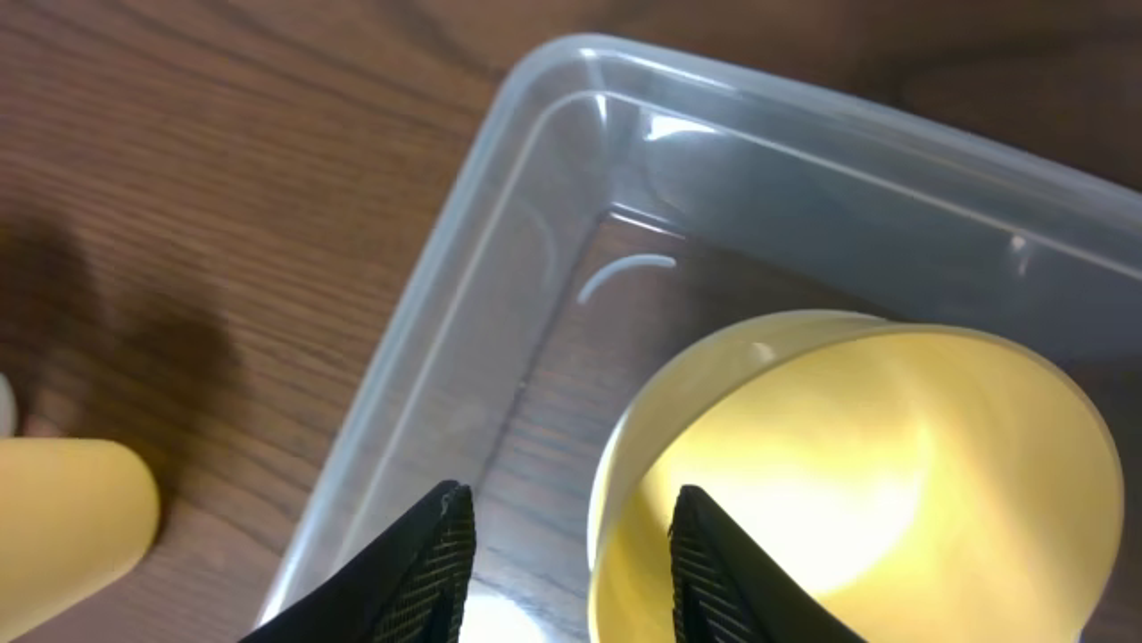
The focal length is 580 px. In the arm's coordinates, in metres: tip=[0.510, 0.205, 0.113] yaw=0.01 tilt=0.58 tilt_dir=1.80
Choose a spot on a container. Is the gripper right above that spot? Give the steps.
Container: at (612, 231)
Where the gripper would land: (611, 458)
Gap right in the image ≈ 0.001 m
Gap up in the image ≈ 0.084 m
Image right, in the arm's axes = (cos(yaw), sin(yaw)) = (cos(0.01), sin(0.01)) = (1.000, 0.010)
Image up, in the arm's axes = (-sin(yaw), cos(yaw)) = (-0.010, 1.000)
Move = gap right × image right + gap up × image up = 0.001 × (1.000, 0.010) + 0.084 × (-0.010, 1.000) = (0.000, 0.084) m
Target = tip + move = (0.510, 0.205) + (0.000, 0.084) = (0.510, 0.289) m
Length of the move = √(0.000² + 0.084²) = 0.084 m
Lined up (within 0.02 m)? 0.084 ≥ 0.02, so no
